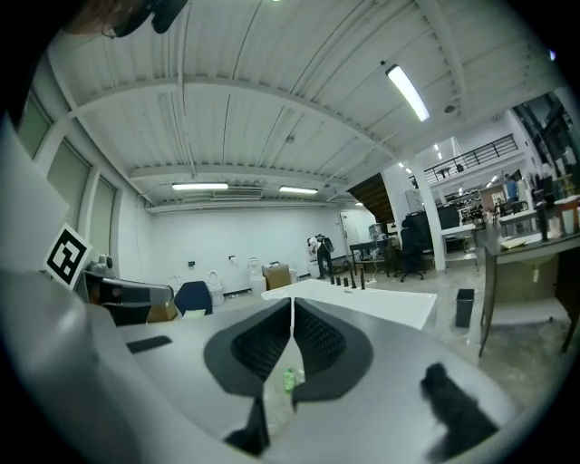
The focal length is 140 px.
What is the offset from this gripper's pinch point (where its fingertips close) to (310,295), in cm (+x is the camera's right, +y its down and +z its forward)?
(24.4, 83.2, 168.2)

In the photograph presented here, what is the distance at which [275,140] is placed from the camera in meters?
2.210

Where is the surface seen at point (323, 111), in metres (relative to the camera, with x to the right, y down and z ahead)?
(0.438, -1.716, 1.563)

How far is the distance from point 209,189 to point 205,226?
111.1 centimetres

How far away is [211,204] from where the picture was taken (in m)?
3.441

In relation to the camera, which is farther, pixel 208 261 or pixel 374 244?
pixel 208 261

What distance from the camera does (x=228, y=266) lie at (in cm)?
378.4

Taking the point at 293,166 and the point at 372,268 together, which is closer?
the point at 293,166

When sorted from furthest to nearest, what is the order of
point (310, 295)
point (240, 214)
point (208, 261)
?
point (240, 214) → point (208, 261) → point (310, 295)

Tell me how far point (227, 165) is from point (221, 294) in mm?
3130

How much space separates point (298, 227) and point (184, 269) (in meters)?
3.975

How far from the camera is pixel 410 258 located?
226.9cm

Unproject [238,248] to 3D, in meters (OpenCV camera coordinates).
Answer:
(-1.664, 0.513, 4.010)

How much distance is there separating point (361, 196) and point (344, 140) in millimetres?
2852

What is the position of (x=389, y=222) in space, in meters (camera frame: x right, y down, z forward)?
(3.195, -0.319, 4.021)

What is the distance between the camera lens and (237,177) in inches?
119.35

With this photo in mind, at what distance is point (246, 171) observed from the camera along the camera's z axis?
2.763 meters

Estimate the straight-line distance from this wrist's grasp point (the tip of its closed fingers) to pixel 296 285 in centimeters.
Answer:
181.7

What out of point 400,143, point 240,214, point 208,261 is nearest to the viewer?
point 400,143

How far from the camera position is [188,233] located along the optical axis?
3463mm

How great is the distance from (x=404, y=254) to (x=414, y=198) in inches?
105.14

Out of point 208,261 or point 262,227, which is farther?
point 262,227

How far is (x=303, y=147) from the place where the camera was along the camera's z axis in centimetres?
249.7

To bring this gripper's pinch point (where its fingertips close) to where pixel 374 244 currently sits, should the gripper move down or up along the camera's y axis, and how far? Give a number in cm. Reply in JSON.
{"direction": "down", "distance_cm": 24.6}

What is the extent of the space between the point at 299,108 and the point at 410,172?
8234 mm

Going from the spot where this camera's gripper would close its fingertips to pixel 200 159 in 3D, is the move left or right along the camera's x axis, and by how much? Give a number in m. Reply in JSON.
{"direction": "left", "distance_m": 1.792}

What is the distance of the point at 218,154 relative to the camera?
2.206 m
